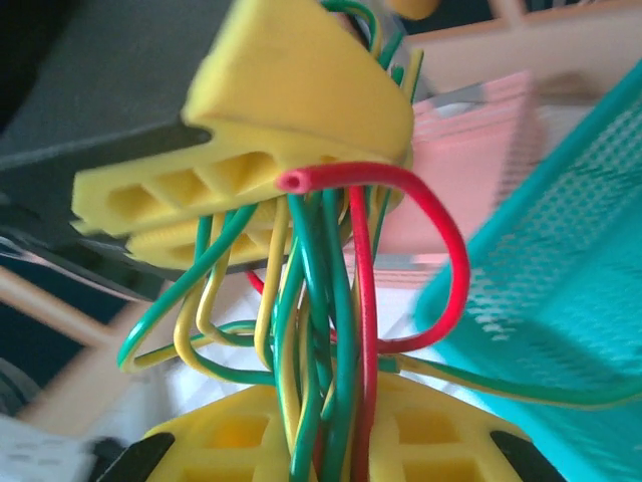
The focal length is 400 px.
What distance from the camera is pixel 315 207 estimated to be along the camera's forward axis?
71 millimetres

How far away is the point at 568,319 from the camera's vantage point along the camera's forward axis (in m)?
0.349

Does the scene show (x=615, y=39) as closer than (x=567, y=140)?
No

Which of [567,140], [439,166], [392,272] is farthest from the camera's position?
[439,166]

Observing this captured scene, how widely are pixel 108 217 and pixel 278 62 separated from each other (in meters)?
0.040

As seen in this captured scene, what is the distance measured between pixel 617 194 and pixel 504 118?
216mm

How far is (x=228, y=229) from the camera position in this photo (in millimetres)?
78

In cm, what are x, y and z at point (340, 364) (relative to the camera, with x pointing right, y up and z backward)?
(0.3, -1.9, -6.4)

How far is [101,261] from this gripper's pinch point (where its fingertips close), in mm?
67

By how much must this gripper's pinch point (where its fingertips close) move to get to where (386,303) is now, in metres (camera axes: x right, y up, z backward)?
(0.081, -0.039, -0.404)

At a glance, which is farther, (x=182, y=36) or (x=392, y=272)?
(x=392, y=272)

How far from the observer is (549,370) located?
333 millimetres

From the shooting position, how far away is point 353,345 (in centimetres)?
6.5

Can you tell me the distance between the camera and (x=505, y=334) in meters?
0.363

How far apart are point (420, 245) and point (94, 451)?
1.496 feet

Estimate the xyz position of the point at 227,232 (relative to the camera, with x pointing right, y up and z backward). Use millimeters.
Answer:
(-18, 3, -78)

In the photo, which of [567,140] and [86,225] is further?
[567,140]

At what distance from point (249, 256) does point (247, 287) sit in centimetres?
64.3

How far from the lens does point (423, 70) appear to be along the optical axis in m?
0.765

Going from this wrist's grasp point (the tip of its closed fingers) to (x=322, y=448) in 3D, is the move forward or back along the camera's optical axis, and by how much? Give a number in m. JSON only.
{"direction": "back", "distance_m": 0.030}

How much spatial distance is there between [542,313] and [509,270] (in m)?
0.056

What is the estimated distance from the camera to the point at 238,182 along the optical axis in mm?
69

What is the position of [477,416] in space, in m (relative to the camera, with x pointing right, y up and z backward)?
(0.027, -0.029, -0.068)

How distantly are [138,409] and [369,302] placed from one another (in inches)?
29.51

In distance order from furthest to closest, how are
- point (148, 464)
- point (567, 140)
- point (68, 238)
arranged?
1. point (567, 140)
2. point (68, 238)
3. point (148, 464)

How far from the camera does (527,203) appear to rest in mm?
340

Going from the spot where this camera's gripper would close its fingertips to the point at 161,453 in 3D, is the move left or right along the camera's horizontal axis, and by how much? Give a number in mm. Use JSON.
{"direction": "left", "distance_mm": 26}
